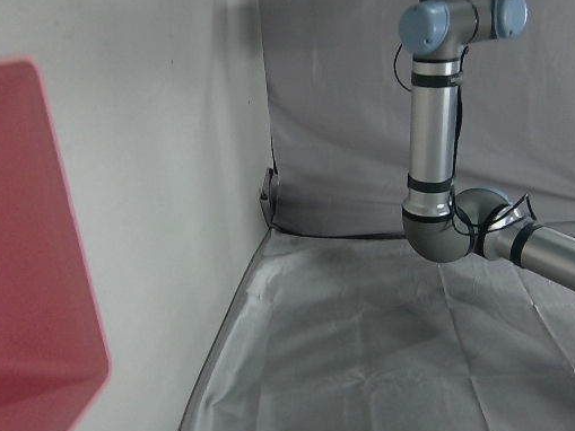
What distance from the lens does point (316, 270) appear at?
123.5 centimetres

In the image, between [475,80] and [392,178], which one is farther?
[392,178]

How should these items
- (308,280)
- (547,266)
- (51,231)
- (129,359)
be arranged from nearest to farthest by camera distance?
1. (51,231)
2. (129,359)
3. (547,266)
4. (308,280)

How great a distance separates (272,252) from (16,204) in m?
0.949

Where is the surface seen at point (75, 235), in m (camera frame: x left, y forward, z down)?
(0.145, 0.363, 0.013)

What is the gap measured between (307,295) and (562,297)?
1.760ft

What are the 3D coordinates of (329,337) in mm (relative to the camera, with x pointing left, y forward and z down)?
(-81, 1002, 236)

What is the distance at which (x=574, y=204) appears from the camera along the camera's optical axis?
4.398 feet

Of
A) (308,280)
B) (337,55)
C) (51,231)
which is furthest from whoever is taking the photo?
(337,55)

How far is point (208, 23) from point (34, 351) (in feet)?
2.295

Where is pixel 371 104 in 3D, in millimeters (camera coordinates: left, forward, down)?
(-219, 1355, -291)

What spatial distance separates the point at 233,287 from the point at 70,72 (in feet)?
2.091

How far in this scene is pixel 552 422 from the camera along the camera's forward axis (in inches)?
30.91

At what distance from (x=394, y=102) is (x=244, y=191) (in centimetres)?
47.6

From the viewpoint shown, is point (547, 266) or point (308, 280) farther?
point (308, 280)

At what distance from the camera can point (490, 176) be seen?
4.445ft

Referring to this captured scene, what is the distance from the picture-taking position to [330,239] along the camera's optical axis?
1.411 m

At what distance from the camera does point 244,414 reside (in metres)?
0.843

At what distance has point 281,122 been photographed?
4.673ft

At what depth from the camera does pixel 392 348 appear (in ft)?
3.160

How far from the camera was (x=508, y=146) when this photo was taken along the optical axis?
4.322ft

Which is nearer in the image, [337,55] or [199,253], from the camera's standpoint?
[199,253]

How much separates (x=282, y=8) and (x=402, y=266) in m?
0.711
